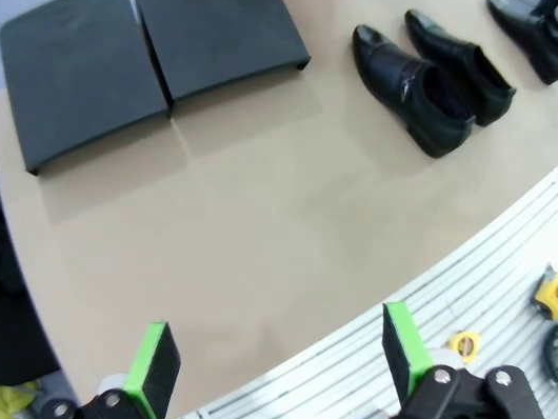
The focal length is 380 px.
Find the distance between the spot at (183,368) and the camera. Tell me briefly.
From where the picture was taken, the spot at (183,368) is about 45 centimeters away.
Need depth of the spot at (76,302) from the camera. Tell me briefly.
Along the camera's viewing axis, the spot at (76,302) is 45 centimeters out.
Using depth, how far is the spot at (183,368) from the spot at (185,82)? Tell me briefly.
Measured in 3D, the distance from the spot at (183,368) to the spot at (185,82) is 38 centimeters.
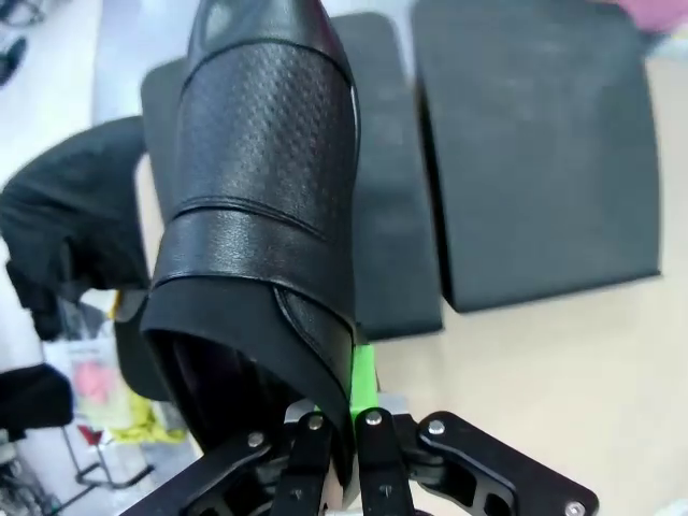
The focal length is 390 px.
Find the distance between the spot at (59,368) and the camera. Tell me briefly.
From where the picture was taken, the spot at (59,368) is about 122 centimeters away.
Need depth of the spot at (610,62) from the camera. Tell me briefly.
Along the camera's viewing axis, the spot at (610,62) is 24 centimeters out.
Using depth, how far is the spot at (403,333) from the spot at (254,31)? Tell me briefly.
Measured in 3D, the distance from the spot at (403,333) to the spot at (254,31) is 24 centimeters.
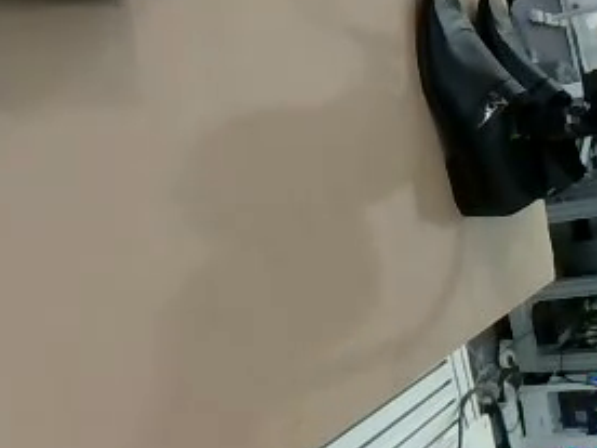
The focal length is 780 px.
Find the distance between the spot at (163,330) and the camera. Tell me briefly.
From where the picture was taken, the spot at (163,330) is about 52 centimeters away.
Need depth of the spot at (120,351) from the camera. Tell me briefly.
Along the camera's viewing axis, the spot at (120,351) is 49 centimeters out.
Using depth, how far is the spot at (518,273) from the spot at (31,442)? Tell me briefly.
Measured in 3D, the distance from the spot at (518,273) to the spot at (31,442) is 70 centimeters.
